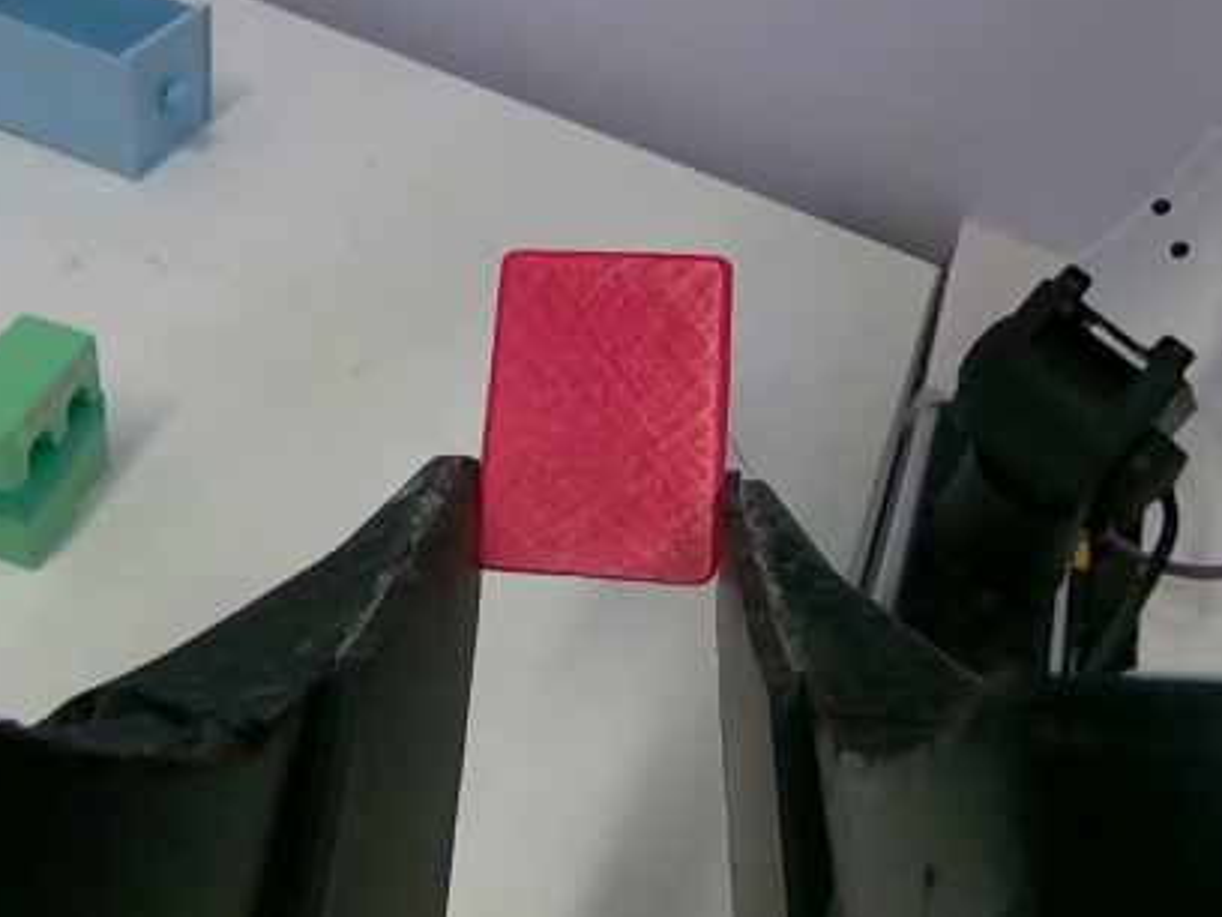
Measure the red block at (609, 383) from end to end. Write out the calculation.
Actual span ≈ 4.1 cm
Endpoints: (595, 577), (620, 254)
Apparent span = √((620 - 595)² + (577 - 254)²) = 324 px
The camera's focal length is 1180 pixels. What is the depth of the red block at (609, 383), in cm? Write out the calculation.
Depth = focal length · actual span / apparent span = 1180 · 4.1 / 324 = 14.9 cm
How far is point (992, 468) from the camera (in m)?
0.50
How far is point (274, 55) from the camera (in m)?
0.75
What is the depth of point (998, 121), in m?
0.73
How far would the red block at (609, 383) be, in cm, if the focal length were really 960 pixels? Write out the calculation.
Depth = focal length · actual span / apparent span = 960 · 4.1 / 324 = 12.1 cm
